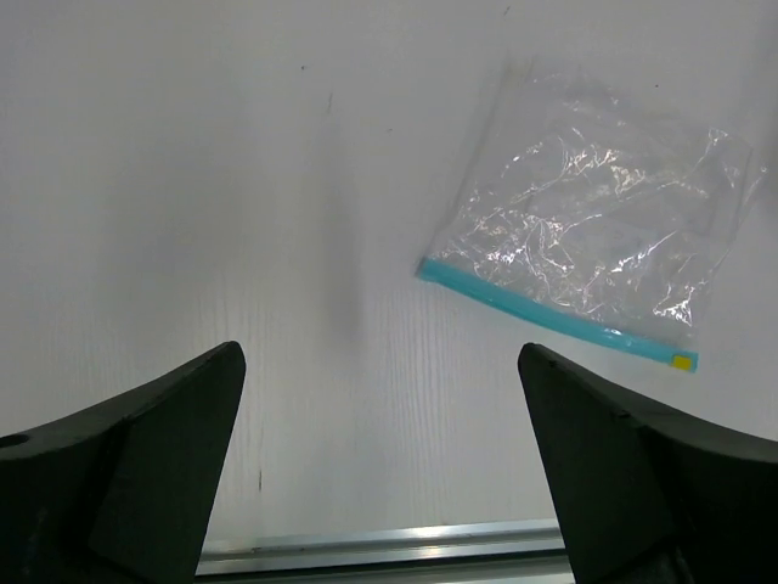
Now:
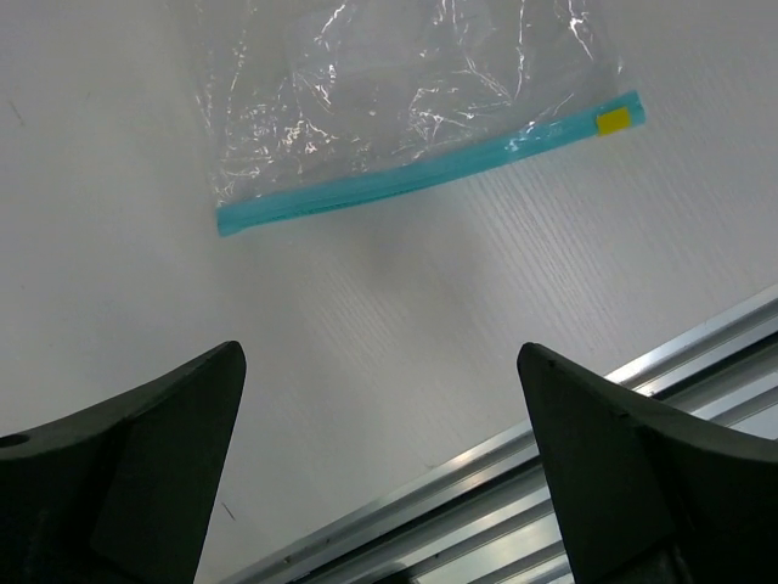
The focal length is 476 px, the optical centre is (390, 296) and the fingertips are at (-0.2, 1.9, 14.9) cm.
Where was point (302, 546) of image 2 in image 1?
[277, 544]
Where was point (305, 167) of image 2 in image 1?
[498, 271]
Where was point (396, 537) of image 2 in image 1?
[359, 572]
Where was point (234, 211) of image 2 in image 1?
[435, 267]
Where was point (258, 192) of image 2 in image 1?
[461, 268]
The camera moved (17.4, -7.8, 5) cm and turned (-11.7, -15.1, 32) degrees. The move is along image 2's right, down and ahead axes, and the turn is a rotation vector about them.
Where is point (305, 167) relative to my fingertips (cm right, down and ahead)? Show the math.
Same point in image 1: (498, 271)
Lens distortion: small
With the camera's turn undone = (498, 271) rotated by (11.7, 15.1, -32) degrees = (579, 68)
Disparity in x = 579 - 305 = 274 px
Pixels from centre = 579 - 390 = 189 px
Depth = (focal length * move right - pixels from centre * move ahead) / disparity = (476 * 17.4 - 189 * 5) / 274 = (8282.4 - 945) / 274 = 7337.4 / 274 = 26.8 cm
Right of the camera = (x - centre x) * depth / focal length = (305 - 390) * 26.8 / 476 = -4.8 cm
Down from the camera = (y - centre y) * depth / focal length = (167 - 296) * 26.8 / 476 = -7.3 cm
Offset = (right, down, depth) - fingertips = (-4.8, -7.3, 26.8) - (-0.2, 1.9, 14.9) = (-4.6, -9.2, 11.9) cm
Between the fingers? no
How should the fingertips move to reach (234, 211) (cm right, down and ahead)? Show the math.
Same point in image 1: (435, 267)
Lens distortion: small
With the camera's turn undone = (435, 267) rotated by (11.7, 15.1, -32) degrees = (512, 109)
Disparity in x = 512 - 234 = 278 px
Pixels from centre = 512 - 390 = 122 px
Depth = (focal length * move right - pixels from centre * move ahead) / disparity = (476 * 17.4 - 122 * 5) / 278 = (8282.4 - 610) / 278 = 7672.4 / 278 = 27.6 cm
Right of the camera: about -9.2 cm
Down from the camera: about -5.0 cm
Offset = (right, down, depth) - fingertips = (-9.2, -5.0, 27.6) - (-0.2, 1.9, 14.9) = (-9.0, -6.9, 12.7) cm
Between the fingers? no
